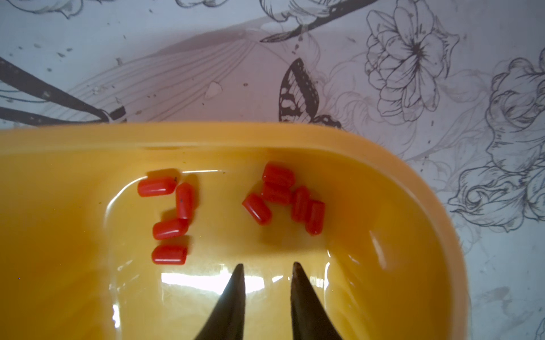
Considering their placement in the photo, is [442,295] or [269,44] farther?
[269,44]

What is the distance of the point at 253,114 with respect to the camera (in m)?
0.112

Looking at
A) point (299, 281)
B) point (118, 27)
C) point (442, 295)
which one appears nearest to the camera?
point (442, 295)

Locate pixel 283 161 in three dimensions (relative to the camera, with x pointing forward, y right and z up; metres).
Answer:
(0.108, 0.009, 0.003)

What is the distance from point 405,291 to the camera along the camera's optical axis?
2.73 inches

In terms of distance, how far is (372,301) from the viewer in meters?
0.091

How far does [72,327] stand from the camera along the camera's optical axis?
0.320 feet

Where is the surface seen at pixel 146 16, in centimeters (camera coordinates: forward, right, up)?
(10.5, -6.6, 7.7)

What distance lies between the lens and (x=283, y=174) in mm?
106

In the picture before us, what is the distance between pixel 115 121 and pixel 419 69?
0.179 meters

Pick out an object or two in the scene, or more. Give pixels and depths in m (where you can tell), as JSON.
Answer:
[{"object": "yellow tray", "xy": [206, 136]}, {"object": "screw protection sleeves", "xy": [278, 194], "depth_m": 0.107}]

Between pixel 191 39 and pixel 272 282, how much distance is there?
0.141 meters

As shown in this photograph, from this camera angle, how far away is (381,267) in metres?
0.082

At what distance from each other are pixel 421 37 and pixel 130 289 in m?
0.221

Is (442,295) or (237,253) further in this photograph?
(237,253)

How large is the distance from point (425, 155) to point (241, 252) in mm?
126

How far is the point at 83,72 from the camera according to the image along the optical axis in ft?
0.348

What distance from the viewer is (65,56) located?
0.105 meters
